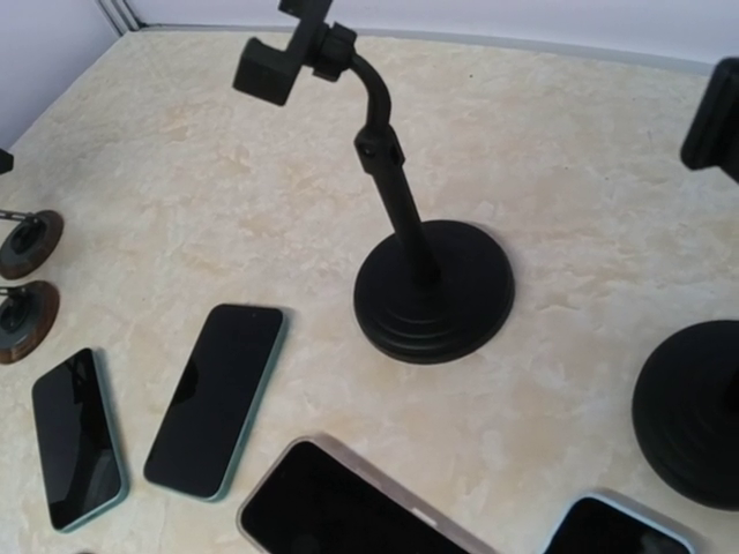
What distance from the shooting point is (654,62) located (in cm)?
49.4

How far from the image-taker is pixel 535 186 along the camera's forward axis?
439mm

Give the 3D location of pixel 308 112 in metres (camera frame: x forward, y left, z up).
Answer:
(0.582, 0.055, 0.167)

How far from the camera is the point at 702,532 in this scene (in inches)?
10.69

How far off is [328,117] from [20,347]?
0.369 m

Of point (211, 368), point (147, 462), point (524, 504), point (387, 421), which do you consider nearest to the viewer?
point (524, 504)

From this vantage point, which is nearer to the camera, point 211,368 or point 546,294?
point 546,294

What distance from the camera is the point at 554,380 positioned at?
1.142 feet

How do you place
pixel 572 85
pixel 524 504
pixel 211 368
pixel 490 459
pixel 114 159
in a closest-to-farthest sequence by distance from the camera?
pixel 524 504, pixel 490 459, pixel 211 368, pixel 572 85, pixel 114 159

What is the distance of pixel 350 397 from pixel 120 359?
0.689 feet

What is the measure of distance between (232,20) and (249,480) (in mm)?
661

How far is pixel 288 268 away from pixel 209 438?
0.487 feet

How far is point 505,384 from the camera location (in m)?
0.357

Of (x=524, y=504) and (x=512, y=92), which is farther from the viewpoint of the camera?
(x=512, y=92)

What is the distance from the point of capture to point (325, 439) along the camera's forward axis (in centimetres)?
37.2

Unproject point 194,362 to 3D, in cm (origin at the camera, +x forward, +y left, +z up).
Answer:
(43.0, 12.7, -6.4)

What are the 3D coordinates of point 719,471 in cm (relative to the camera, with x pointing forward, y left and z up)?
(27.5, -18.9, -10.3)

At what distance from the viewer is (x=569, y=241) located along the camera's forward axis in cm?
40.2

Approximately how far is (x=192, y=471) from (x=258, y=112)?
38.6 centimetres

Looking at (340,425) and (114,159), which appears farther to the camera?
(114,159)

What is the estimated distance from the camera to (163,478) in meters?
0.380

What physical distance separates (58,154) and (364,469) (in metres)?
0.603

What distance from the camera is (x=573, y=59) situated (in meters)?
0.512
